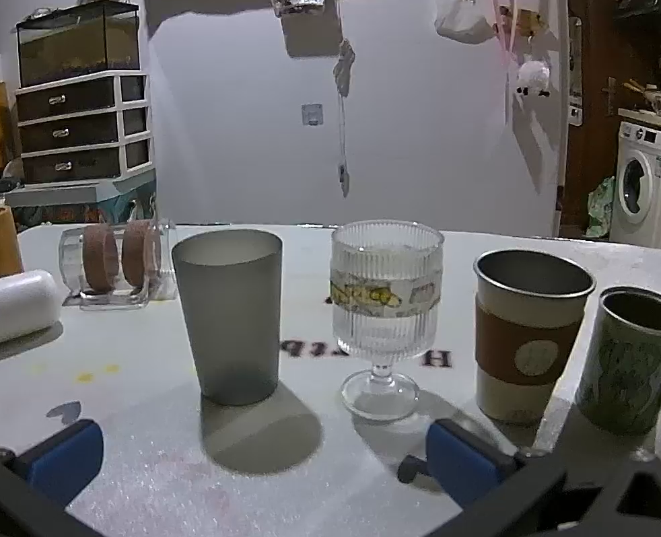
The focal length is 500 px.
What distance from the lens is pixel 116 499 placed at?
251mm

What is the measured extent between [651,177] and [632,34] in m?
1.17

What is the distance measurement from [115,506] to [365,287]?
196 millimetres

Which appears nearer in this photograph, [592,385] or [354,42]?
[592,385]

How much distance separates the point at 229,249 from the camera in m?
0.35

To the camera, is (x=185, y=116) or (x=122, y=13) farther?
(x=185, y=116)

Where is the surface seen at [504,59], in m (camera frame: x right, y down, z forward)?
(0.451, -0.529, 1.140)

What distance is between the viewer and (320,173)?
133.3 cm

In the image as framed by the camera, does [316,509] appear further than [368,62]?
No

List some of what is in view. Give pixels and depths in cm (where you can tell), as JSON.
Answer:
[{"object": "sleeved cup", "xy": [528, 334], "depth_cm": 28.8}, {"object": "counter", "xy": [137, 371], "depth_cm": 38.4}, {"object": "stemmed glass", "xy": [384, 321]}, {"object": "grey tumbler", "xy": [228, 314], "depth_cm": 31.3}]

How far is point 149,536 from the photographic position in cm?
22.8

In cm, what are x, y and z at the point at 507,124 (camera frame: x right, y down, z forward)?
(46.1, -37.3, 120.2)

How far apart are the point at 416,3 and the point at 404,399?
1104mm

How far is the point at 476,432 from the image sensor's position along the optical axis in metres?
0.32

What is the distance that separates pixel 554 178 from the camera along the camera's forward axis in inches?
48.68

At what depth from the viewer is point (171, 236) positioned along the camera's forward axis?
54.9 centimetres

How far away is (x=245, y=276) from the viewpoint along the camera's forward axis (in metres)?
0.30

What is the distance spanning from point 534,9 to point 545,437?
1.15 meters
